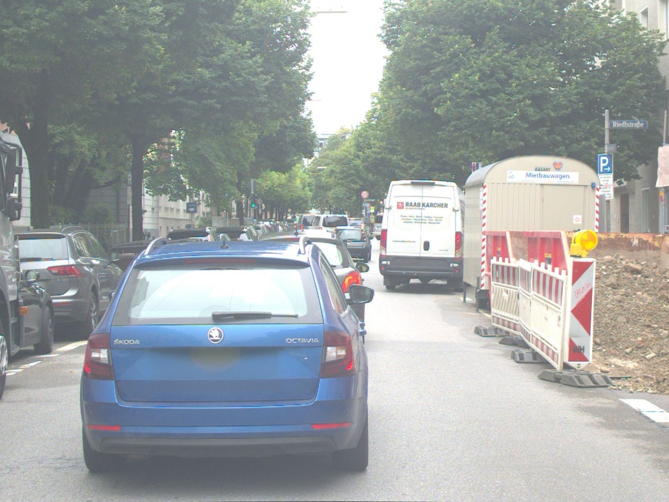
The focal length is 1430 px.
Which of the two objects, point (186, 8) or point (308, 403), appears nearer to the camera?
point (308, 403)

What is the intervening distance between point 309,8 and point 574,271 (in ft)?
74.4

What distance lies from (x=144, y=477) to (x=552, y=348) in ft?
23.5

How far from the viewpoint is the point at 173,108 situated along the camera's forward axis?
35588mm

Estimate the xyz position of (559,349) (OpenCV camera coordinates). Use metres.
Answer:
(2.45, 1.06, 15.64)

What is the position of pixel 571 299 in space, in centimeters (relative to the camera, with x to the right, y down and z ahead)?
(242, 50, 1468)

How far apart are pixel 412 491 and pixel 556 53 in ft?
108

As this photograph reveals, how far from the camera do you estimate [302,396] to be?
7842 millimetres

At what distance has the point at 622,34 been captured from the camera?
40.3 m

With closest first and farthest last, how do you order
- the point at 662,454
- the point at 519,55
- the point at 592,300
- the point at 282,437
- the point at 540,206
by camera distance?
the point at 282,437 < the point at 662,454 < the point at 592,300 < the point at 540,206 < the point at 519,55

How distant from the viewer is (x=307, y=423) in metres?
7.80

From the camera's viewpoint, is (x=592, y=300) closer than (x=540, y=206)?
Yes

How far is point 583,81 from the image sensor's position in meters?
40.2

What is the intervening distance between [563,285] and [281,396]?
25.3 ft

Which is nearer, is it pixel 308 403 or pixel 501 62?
pixel 308 403

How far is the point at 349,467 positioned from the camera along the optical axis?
27.8ft

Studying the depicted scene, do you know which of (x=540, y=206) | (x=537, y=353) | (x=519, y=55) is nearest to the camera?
(x=537, y=353)

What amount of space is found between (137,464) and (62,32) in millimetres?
15852

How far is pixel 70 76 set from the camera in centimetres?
2709

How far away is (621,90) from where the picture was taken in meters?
40.0

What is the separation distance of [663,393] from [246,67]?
75.6ft

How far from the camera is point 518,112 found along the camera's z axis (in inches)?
1498

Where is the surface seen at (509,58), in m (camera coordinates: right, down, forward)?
(4.73, -5.17, 38.75)
